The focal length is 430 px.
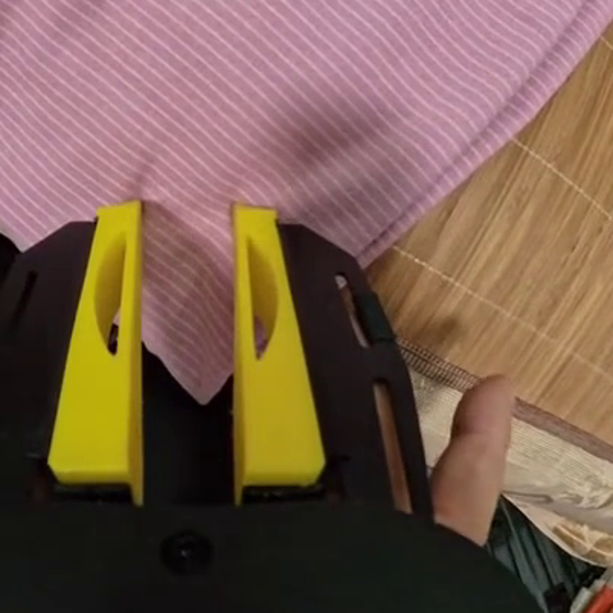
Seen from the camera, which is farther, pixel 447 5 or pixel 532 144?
pixel 532 144

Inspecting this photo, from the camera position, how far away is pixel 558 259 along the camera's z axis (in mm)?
266

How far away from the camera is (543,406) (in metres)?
0.317

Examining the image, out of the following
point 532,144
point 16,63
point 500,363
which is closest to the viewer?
point 16,63

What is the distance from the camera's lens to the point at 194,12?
6.53 inches

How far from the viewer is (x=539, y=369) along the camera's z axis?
301 mm

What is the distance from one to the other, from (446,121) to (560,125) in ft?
0.314

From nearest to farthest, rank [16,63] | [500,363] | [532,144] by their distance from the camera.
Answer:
[16,63]
[532,144]
[500,363]

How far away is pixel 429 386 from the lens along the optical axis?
0.972 ft

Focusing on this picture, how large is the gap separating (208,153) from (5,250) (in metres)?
0.210

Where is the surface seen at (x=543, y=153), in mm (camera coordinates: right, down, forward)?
(150, -84, 236)

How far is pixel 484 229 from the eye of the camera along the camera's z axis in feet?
0.827

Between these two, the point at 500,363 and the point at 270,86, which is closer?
the point at 270,86

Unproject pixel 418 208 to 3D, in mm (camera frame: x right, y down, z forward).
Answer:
(60, -49, 219)

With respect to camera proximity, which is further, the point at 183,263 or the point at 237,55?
the point at 183,263

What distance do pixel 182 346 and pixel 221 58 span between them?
6.34 inches

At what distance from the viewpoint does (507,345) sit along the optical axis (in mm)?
288

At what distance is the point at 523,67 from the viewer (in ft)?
0.627

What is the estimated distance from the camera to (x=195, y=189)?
208 mm

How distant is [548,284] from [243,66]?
0.235 m

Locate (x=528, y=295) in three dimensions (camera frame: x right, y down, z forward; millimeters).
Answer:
(149, -3, 274)

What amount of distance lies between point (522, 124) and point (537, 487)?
0.323m

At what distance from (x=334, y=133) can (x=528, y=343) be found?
202 millimetres
